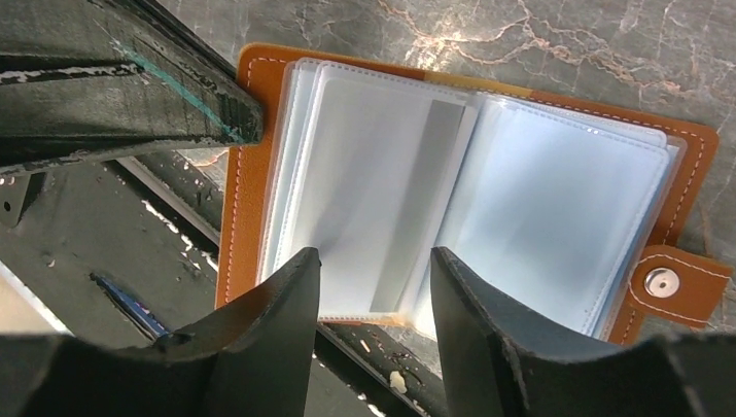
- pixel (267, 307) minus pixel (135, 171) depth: -15.2 centimeters
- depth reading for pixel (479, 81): 15.4 centimeters
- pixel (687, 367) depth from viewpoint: 3.2 centimeters
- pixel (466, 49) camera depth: 16.0 centimeters
